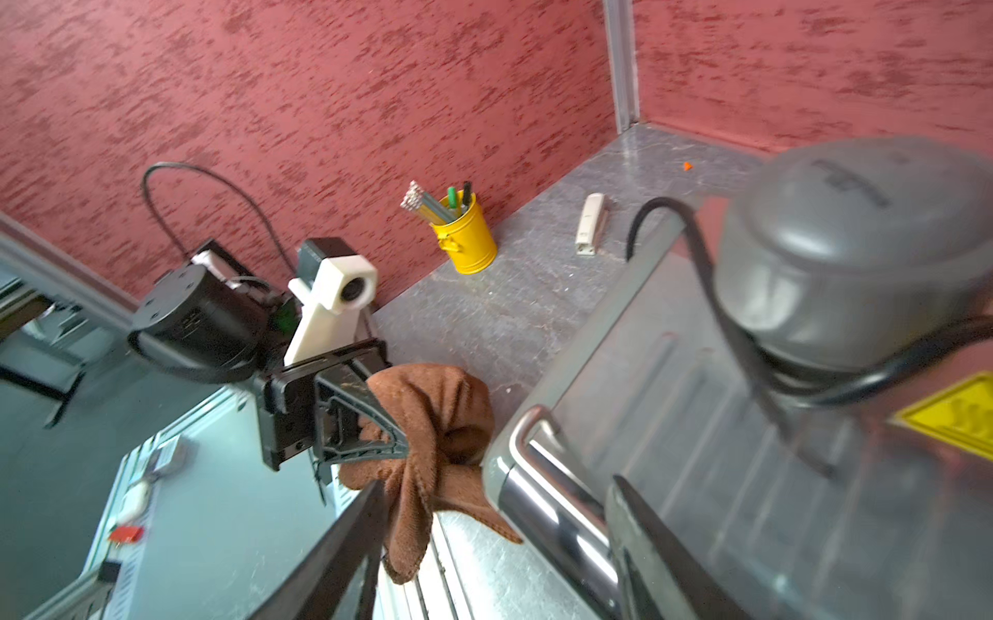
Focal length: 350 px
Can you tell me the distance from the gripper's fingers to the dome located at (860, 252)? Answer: 12.8 cm
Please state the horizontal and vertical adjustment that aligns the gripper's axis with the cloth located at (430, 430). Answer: left 3.7 cm, down 7.1 cm
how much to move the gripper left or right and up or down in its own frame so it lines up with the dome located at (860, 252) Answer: right 11.0 cm, up 5.4 cm
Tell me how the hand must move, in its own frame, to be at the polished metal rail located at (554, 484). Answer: right 2.2 cm, down 2.3 cm, forward 2.3 cm
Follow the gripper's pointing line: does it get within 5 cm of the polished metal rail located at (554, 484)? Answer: yes
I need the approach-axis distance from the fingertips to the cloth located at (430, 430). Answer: 9.4 cm
